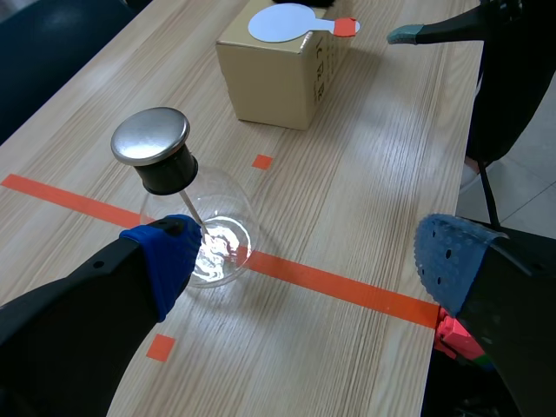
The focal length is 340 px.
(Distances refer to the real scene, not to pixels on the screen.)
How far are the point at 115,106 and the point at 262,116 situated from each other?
0.783 ft

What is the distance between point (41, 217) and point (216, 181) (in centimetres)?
26.7

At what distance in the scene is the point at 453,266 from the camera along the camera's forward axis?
0.10 m

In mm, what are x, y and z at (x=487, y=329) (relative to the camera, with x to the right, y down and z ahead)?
(54, 30, 88)

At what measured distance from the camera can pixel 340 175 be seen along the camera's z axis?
0.36m

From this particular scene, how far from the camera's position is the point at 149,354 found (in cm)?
29.1

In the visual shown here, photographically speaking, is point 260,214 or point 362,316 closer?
point 362,316

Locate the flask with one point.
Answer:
[187, 209]

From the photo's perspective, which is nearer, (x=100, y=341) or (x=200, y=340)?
(x=100, y=341)

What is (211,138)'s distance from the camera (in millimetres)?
427

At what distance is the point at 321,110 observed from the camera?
1.389ft

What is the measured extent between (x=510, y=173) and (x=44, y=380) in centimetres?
143.8

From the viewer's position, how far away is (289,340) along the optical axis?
281 millimetres

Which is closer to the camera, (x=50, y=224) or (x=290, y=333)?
(x=290, y=333)

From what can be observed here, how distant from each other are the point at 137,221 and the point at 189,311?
0.13 m

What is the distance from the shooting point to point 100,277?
0.257 ft

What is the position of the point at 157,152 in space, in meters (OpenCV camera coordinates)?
(-0.072, -0.037, 0.200)

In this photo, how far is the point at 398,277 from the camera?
0.968 ft
